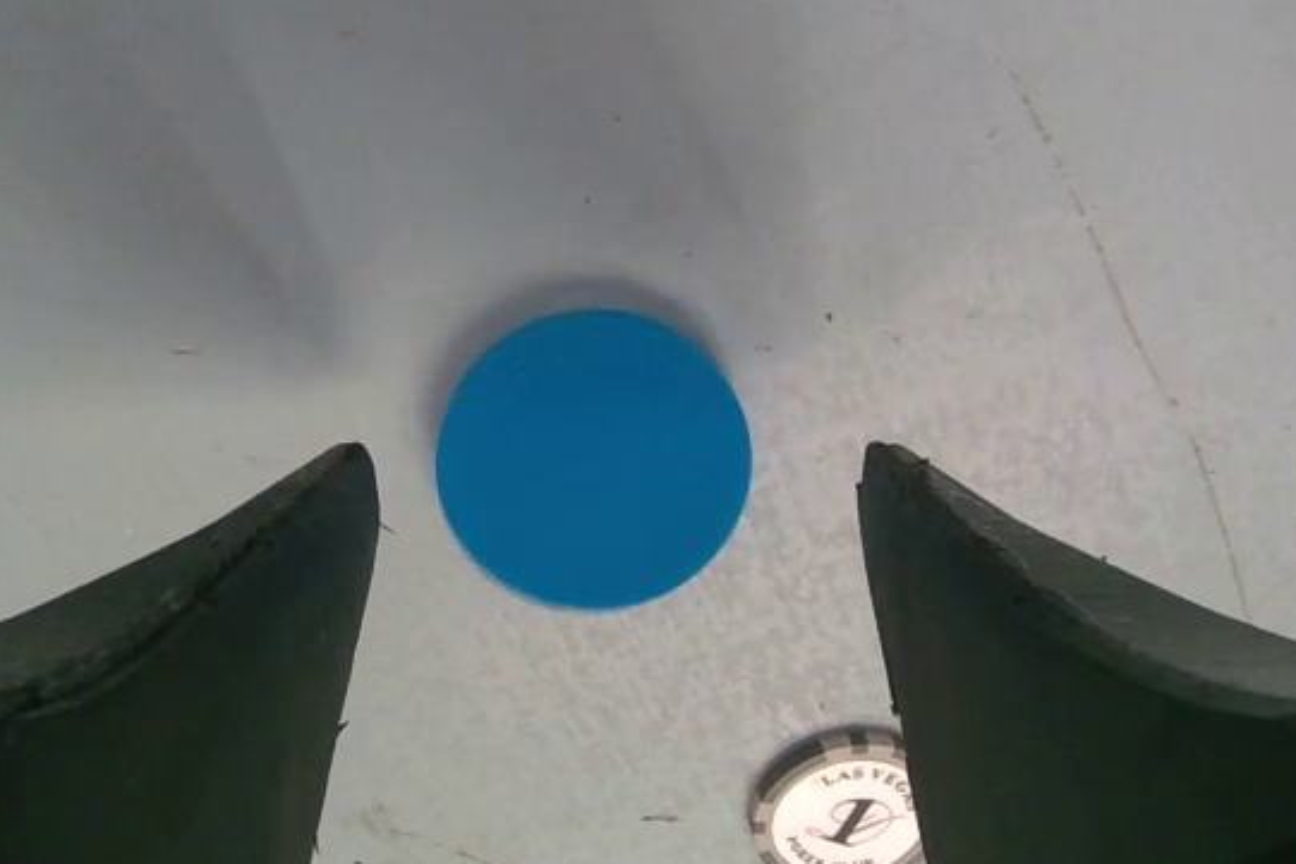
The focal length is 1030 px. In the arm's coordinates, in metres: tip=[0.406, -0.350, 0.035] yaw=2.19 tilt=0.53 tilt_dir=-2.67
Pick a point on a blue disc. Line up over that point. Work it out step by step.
Blue disc: pixel (595, 458)
Going straight down, the gripper lands at: (608, 424)
Error right in the picture ≈ -0.002 m
Error up in the picture ≈ -0.006 m
Picture right, in the arm's axes = (cos(yaw), sin(yaw)) = (cos(2.19), sin(2.19)) = (-0.580, 0.814)
Picture up, in the arm's axes = (-sin(yaw), cos(yaw)) = (-0.814, -0.580)
Move = error right × picture right + error up × picture up = -0.002 × (-0.580, 0.814) + (-0.006) × (-0.814, -0.580) = (0.006, 0.002) m
Target = tip + move = (0.406, -0.350) + (0.006, 0.002) = (0.412, -0.348) m
Distance to move = √(0.006² + 0.002²) = 0.006 m
Lined up to begin with (within 0.02 m)? 0.006 < 0.02, so yes
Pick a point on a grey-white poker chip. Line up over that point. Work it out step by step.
Grey-white poker chip: pixel (834, 810)
Going straight down, the gripper lands at: (608, 424)
Error right in the picture ≈ 0.045 m
Error up in the picture ≈ -0.090 m
Picture right, in the arm's axes = (cos(yaw), sin(yaw)) = (cos(2.19), sin(2.19)) = (-0.580, 0.814)
Picture up, in the arm's axes = (-sin(yaw), cos(yaw)) = (-0.814, -0.580)
Move = error right × picture right + error up × picture up = 0.045 × (-0.580, 0.814) + (-0.090) × (-0.814, -0.580) = (0.047, 0.089) m
Target = tip + move = (0.406, -0.350) + (0.047, 0.089) = (0.453, -0.261) m
Distance to move = √(0.047² + 0.089²) = 0.101 m
Lined up to begin with (within 0.02 m)? 0.101 ≥ 0.02, so no
